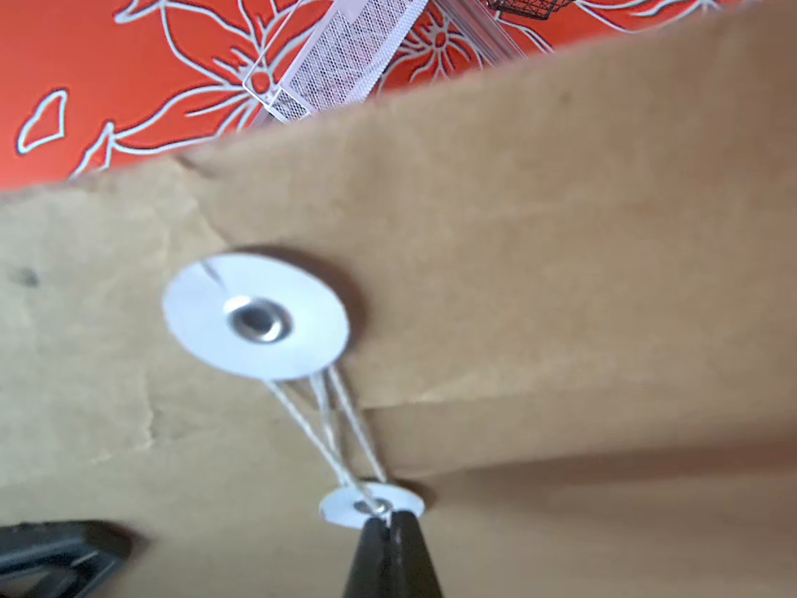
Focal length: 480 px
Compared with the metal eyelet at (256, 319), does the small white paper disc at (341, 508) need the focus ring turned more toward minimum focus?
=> no
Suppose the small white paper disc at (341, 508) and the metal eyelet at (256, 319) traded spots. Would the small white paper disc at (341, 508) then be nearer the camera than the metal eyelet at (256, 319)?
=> yes
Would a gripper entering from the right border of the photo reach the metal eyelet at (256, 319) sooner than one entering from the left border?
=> no
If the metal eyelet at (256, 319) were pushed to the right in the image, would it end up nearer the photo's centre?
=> yes
